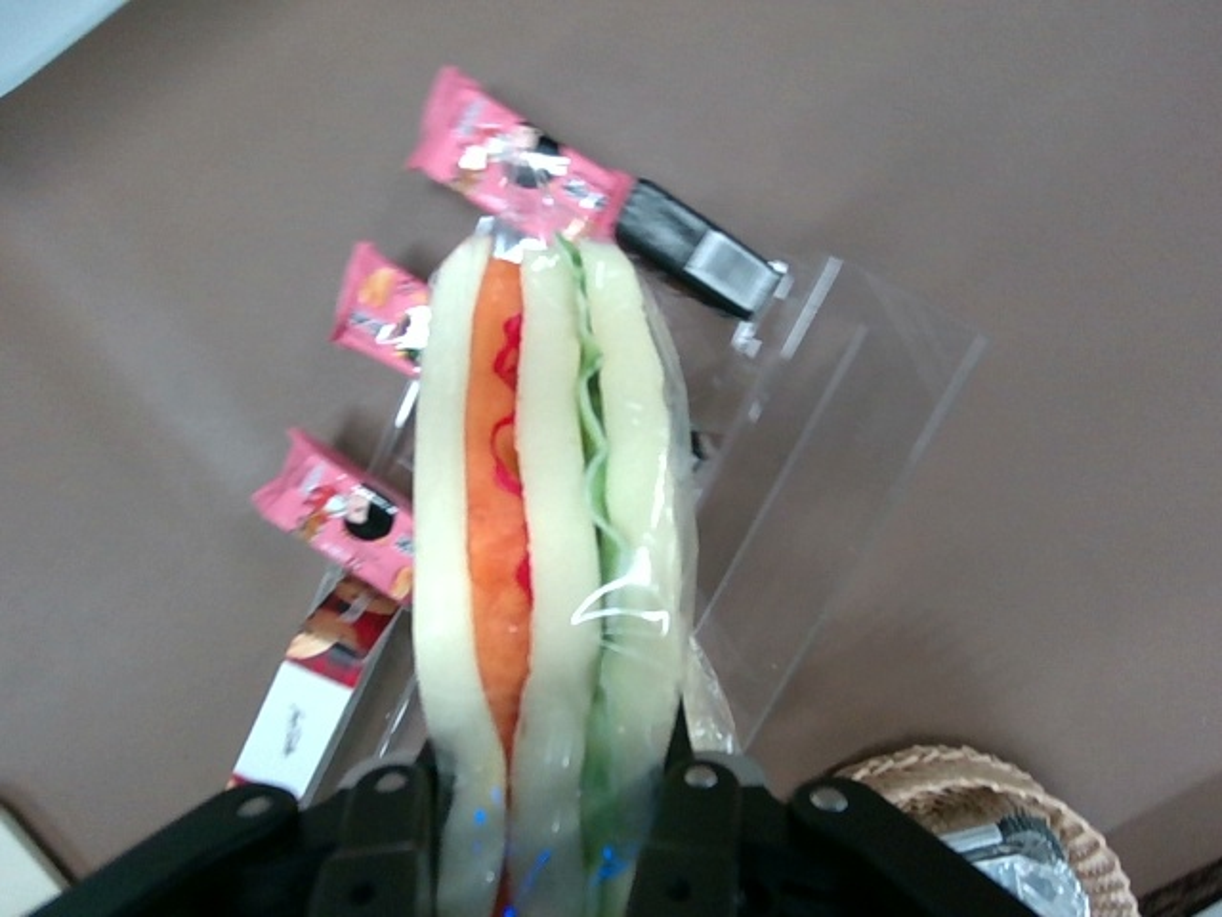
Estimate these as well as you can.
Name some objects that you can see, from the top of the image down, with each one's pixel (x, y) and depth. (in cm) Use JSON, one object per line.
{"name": "pink snack packet", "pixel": [466, 134], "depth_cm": 37.4}
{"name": "pink snack packet", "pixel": [382, 310], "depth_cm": 39.2}
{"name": "clear plastic container", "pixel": [812, 419], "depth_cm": 46.7}
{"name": "pink snack packet", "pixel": [363, 526], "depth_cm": 41.6}
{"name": "woven wicker basket", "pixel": [940, 788], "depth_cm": 44.7}
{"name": "silver plastic packet", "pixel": [1022, 854], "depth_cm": 42.9}

